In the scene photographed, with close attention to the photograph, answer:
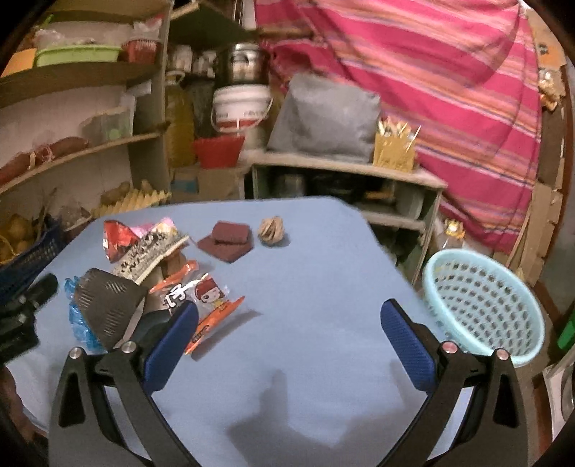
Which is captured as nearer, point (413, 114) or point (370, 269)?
point (370, 269)

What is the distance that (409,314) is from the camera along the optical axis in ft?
0.739

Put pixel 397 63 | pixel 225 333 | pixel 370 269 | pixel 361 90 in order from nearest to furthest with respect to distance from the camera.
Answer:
pixel 225 333 < pixel 370 269 < pixel 361 90 < pixel 397 63

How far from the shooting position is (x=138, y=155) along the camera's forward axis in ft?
2.580

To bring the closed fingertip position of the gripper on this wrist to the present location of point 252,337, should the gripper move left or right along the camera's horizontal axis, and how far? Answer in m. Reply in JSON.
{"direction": "left", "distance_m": 0.039}

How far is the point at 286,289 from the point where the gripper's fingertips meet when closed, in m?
0.152

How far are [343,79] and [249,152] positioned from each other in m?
0.611

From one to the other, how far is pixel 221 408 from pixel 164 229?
31.0cm

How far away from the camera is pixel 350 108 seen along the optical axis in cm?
71.5

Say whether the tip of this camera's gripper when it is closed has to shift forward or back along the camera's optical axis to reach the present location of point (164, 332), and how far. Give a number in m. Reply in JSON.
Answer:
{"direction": "back", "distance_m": 0.056}

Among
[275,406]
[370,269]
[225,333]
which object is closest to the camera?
[275,406]

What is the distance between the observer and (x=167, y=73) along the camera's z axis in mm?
689

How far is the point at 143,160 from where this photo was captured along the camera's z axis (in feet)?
2.589

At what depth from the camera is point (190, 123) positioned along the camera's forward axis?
90.5 cm

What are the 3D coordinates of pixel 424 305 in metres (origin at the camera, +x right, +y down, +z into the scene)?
(0.175, 0.090, 0.235)

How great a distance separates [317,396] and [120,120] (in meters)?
0.925

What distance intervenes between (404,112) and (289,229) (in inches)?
36.24

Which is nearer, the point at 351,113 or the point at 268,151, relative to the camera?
the point at 351,113

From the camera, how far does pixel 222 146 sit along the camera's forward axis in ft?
2.592

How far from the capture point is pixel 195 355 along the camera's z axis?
18.2 cm

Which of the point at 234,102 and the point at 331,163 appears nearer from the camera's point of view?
the point at 331,163

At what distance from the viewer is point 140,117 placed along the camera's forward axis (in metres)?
0.686

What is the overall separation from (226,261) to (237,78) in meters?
0.918

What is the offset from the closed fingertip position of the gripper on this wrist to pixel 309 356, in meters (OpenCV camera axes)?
(0.019, 0.079, 0.059)

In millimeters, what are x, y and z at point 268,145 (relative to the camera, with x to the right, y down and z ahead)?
(-97, -440, 1006)

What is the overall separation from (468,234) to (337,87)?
1182mm

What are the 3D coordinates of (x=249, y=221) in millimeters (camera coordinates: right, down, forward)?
(-80, -30, 451)
